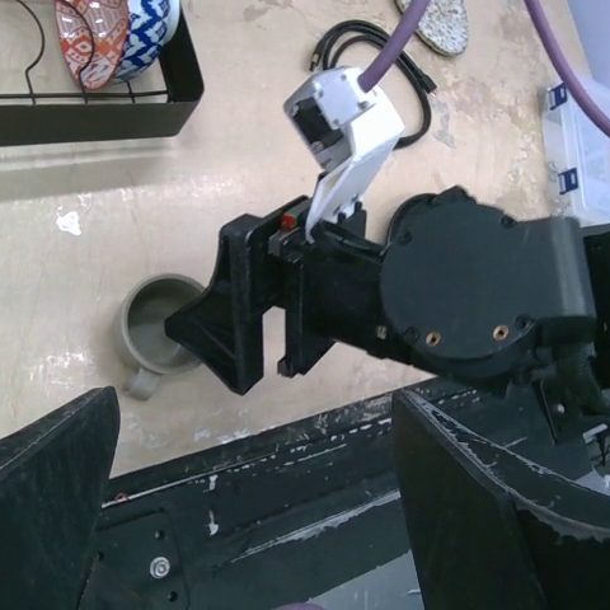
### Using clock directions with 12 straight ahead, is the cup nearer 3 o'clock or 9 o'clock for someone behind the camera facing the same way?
9 o'clock

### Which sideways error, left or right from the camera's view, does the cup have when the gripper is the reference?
left

